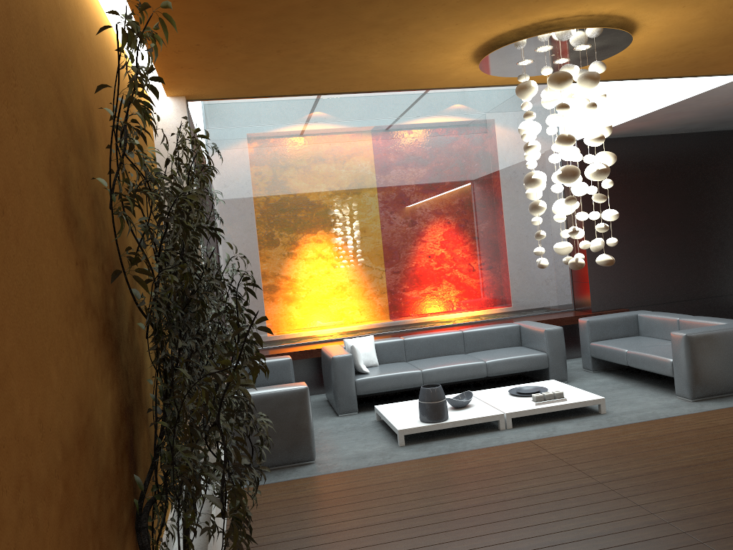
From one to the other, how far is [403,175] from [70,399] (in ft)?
24.0

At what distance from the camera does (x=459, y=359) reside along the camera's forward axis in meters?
7.42

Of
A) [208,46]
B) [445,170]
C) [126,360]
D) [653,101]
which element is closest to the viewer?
[126,360]

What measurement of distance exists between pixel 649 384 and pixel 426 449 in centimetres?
296

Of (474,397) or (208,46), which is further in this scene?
(474,397)

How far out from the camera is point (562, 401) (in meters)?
5.98

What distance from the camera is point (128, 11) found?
799 centimetres

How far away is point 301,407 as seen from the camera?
5.31 metres

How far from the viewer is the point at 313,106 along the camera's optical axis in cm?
853

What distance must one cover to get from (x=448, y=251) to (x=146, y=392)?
6.27 metres

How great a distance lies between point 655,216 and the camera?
902 centimetres

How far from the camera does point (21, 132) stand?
64.2 inches

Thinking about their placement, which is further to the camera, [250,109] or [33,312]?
[250,109]

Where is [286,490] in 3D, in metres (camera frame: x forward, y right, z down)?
(4.75, -0.60, 1.61)

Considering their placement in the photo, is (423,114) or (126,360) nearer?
(126,360)

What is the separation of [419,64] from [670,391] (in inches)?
172

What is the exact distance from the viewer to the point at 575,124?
4271mm

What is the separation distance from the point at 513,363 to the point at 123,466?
5.46m

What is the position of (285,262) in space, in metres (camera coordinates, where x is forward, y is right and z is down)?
(8.48, -1.08, -0.17)

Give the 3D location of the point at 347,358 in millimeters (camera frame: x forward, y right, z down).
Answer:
(6856, -205, 901)

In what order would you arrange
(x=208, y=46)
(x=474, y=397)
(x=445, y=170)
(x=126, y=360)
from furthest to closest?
(x=445, y=170) → (x=474, y=397) → (x=208, y=46) → (x=126, y=360)

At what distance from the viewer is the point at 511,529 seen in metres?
3.73

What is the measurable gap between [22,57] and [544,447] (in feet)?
15.2
